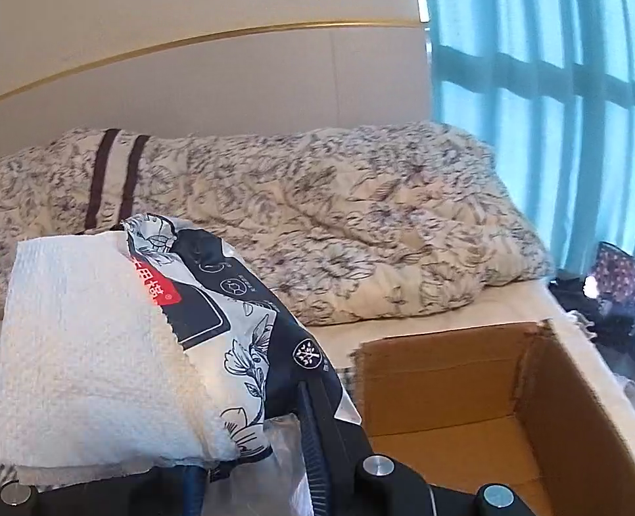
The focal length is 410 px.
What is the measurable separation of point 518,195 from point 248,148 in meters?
1.108

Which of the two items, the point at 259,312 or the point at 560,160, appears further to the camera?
the point at 560,160

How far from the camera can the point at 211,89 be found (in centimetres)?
128.4

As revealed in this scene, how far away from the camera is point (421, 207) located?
2.662 ft

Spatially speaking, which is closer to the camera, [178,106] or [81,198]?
[81,198]

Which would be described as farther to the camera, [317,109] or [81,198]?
[317,109]

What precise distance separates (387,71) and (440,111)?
276mm

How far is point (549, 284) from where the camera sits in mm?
1707

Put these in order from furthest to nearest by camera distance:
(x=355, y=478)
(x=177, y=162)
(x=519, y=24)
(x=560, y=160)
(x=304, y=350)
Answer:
(x=560, y=160)
(x=519, y=24)
(x=177, y=162)
(x=304, y=350)
(x=355, y=478)

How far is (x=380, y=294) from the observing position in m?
0.673

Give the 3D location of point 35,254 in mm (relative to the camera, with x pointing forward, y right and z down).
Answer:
(104, -86, -2)

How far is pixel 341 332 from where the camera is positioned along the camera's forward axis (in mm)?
681

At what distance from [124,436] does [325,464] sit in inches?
1.80

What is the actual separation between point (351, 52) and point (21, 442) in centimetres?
139.9

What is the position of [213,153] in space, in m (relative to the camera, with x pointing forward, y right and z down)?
(1.073, -0.279, -0.292)

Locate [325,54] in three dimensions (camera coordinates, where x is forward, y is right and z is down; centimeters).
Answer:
(124.7, 4.7, -68.3)

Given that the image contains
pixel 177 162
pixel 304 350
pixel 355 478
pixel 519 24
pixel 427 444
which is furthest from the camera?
pixel 519 24

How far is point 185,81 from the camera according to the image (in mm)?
1269

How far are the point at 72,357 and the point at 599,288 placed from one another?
82.89 inches

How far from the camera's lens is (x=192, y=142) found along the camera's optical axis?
45.55 inches

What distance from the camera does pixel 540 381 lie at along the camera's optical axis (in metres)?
0.400

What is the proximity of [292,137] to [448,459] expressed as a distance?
2.828 feet

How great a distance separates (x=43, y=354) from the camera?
8.1 cm
